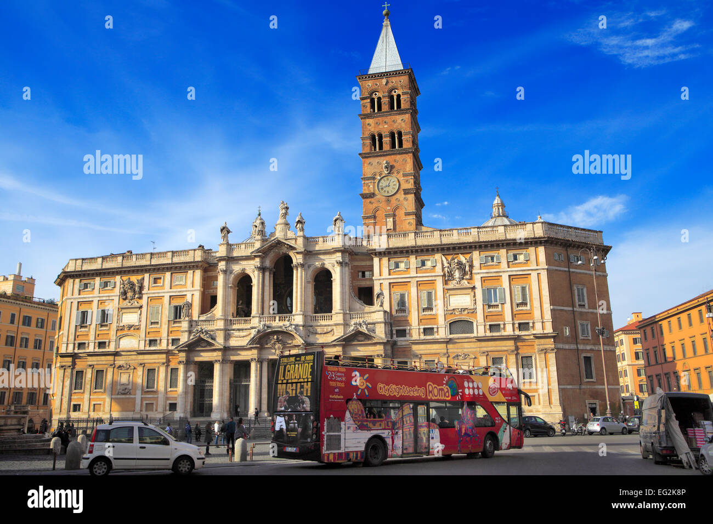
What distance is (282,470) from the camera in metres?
19.8

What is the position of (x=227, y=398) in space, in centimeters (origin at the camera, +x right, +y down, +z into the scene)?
(-1088, 1152, 4722)

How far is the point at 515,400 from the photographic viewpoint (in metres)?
26.2

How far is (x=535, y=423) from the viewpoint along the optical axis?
38.4 meters

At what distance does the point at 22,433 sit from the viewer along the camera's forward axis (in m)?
32.4

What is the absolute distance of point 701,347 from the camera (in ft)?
184

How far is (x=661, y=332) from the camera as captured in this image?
65125 mm

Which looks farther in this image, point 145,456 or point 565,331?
point 565,331

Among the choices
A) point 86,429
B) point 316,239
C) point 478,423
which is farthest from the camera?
point 316,239

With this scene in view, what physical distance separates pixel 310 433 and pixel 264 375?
28961 mm

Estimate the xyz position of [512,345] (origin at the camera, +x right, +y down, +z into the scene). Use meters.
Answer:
(12.79, 6.86, 45.97)

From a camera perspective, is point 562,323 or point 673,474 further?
point 562,323

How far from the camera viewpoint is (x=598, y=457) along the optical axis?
2234 centimetres

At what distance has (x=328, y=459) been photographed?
19281mm

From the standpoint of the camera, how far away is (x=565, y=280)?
157 ft

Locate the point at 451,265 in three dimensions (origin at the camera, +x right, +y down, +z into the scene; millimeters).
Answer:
(8214, 262, 48688)

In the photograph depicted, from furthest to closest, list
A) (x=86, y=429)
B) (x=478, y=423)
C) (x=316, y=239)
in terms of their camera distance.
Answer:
(x=316, y=239) → (x=86, y=429) → (x=478, y=423)

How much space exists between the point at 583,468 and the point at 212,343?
119 feet

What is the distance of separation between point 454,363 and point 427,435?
2482cm

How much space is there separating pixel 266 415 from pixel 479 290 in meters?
20.4

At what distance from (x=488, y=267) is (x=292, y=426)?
3180 centimetres

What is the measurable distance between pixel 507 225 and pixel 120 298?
36.9m

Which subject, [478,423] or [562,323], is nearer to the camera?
[478,423]
